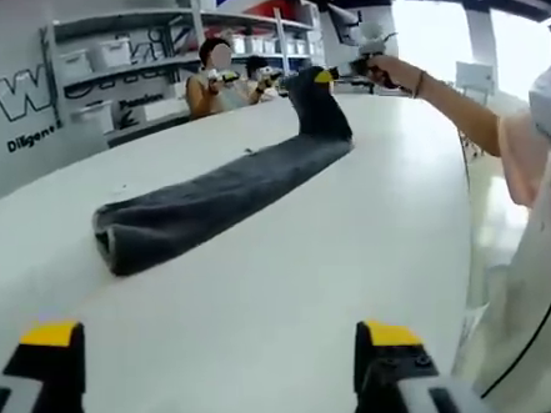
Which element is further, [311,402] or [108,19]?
[108,19]

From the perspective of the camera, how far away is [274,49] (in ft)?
13.155

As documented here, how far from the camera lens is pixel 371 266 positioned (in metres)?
0.244

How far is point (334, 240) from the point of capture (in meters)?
0.286

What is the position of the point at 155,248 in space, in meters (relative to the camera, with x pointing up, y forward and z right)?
(-0.047, 0.264, -0.130)

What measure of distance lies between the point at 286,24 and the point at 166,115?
3.264 meters

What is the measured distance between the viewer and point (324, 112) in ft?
1.931

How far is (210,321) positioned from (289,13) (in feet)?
20.693

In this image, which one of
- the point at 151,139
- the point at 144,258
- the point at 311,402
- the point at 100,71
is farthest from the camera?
the point at 100,71

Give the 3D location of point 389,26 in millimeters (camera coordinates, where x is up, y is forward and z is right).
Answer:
(4251, 4842, 2957)

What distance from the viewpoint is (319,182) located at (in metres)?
0.425

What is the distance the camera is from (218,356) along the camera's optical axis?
166 millimetres

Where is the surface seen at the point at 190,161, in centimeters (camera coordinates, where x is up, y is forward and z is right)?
(10.7, 59.5, -19.9)

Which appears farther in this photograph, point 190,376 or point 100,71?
point 100,71

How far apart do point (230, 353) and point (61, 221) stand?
1.377ft

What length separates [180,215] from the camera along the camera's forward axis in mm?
304

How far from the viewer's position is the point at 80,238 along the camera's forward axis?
1.030 feet

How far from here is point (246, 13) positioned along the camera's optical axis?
13.105ft

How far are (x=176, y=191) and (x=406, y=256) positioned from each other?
1.090 ft

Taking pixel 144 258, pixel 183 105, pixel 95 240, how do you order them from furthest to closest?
pixel 183 105
pixel 95 240
pixel 144 258

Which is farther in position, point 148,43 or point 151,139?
point 148,43

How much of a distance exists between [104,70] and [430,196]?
2.478 meters

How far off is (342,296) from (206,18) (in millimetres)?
3810
